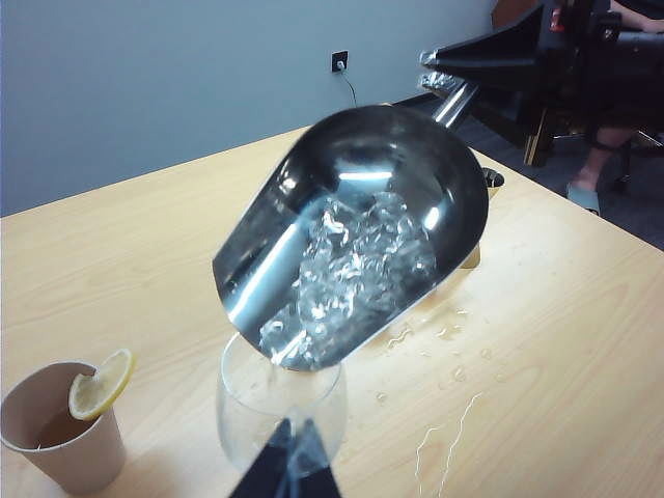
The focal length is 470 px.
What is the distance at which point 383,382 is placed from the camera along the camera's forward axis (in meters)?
0.48

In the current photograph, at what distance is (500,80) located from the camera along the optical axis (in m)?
0.29

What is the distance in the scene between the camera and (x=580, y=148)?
262.1 cm

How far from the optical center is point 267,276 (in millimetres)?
250

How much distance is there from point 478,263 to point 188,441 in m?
0.41

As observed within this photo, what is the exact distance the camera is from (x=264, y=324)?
0.24 meters

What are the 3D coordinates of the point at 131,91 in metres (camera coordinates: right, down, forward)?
(-0.757, -0.573, 1.710)

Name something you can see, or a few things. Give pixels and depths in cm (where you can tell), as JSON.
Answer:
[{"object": "ice cubes", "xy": [358, 258], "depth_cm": 25.8}, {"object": "goblet", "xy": [259, 400]}]

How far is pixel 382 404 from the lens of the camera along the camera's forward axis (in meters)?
0.46

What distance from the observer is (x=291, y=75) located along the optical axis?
213.0 centimetres

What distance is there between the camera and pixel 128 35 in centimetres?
159.9

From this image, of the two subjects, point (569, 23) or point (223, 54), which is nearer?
point (569, 23)

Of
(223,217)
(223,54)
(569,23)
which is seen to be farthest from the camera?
(223,54)

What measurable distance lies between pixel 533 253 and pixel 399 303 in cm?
46.3

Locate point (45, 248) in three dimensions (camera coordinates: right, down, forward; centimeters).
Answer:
(-37.3, -0.2, 59.7)

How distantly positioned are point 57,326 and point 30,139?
1.39m

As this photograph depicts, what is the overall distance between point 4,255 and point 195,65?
143.2cm

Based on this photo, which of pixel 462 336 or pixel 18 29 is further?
pixel 18 29
